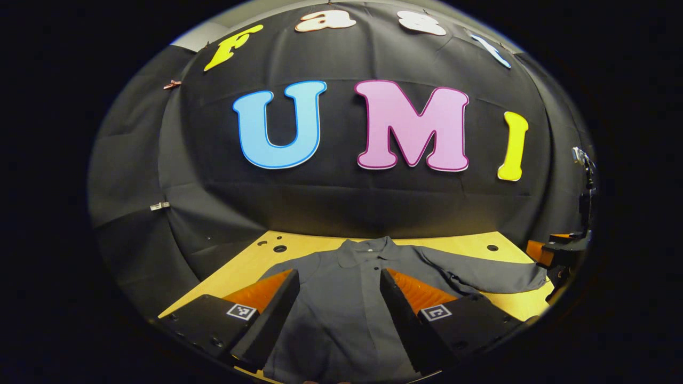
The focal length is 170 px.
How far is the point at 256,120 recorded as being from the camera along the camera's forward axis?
459 millimetres

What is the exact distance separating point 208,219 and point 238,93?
2.007 ft

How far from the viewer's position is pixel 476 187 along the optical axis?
1.461 ft

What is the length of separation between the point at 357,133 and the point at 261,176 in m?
0.363

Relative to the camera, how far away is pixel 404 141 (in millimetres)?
430

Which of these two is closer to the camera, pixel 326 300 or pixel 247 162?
pixel 326 300

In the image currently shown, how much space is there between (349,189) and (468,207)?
0.447 metres

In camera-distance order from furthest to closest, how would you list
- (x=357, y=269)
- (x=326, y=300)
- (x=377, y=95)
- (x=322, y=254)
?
1. (x=322, y=254)
2. (x=357, y=269)
3. (x=377, y=95)
4. (x=326, y=300)

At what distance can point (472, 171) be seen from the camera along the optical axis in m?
0.427

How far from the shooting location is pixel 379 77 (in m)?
0.365

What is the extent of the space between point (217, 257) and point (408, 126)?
0.969 metres

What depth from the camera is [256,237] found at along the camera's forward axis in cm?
70.1

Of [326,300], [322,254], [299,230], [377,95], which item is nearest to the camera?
[326,300]

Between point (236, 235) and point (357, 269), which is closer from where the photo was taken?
point (357, 269)

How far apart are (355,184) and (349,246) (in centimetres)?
23.5

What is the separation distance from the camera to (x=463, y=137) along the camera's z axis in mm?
384

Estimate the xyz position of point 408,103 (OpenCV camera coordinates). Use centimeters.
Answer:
(18.9, -29.5, 38.1)

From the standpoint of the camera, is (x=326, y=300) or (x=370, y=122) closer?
(x=326, y=300)

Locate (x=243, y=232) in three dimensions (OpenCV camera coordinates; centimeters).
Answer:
(-44.8, 18.9, 68.3)

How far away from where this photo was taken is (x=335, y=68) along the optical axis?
36.9 cm

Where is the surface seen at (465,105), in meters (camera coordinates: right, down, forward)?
(0.378, -0.313, 0.341)

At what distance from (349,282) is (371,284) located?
2.27 inches

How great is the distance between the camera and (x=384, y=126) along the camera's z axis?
0.421 metres
